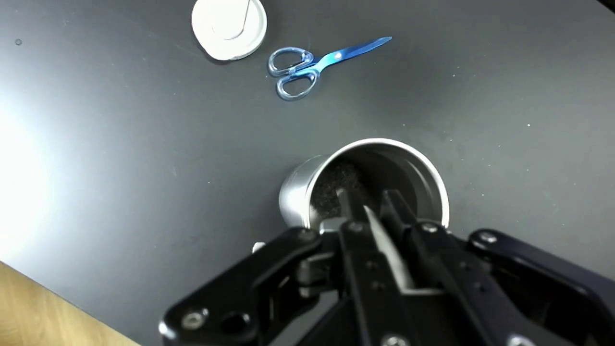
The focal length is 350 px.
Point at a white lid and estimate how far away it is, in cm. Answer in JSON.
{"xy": [229, 20], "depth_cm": 41.3}
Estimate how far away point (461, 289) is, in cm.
8.8
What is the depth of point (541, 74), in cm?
47.5
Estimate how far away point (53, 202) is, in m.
0.397
